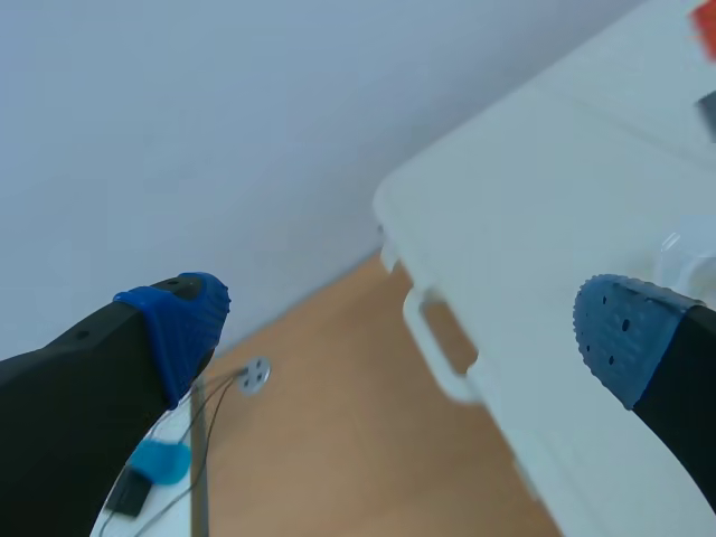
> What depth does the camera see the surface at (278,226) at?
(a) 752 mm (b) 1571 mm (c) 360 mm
(a) 752 mm
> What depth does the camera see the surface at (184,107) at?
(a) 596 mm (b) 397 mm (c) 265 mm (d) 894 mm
(a) 596 mm
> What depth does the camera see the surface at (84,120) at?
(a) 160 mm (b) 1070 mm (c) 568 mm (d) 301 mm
(c) 568 mm
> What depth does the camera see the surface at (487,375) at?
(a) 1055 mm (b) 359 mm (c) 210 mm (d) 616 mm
(b) 359 mm
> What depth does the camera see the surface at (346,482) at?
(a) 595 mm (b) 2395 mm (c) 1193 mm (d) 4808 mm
(a) 595 mm
